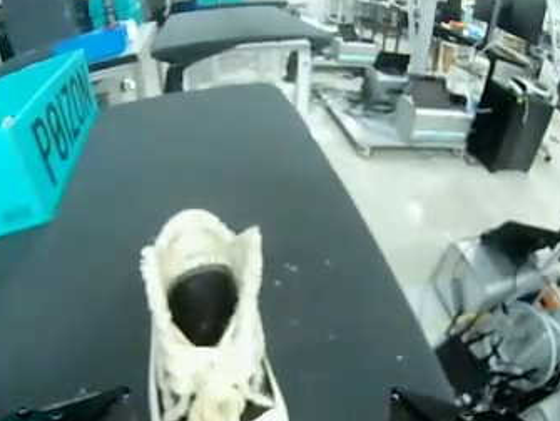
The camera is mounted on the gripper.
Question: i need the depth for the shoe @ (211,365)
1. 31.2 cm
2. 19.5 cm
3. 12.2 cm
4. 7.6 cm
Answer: 2

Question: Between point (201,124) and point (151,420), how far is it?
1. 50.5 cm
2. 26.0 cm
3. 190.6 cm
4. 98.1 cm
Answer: 1

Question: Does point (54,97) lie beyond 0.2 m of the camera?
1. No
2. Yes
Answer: 2

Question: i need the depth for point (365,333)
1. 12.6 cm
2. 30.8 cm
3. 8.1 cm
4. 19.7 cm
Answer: 2

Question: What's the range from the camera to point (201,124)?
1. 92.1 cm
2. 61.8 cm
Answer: 2

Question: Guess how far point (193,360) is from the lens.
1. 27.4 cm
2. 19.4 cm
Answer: 2

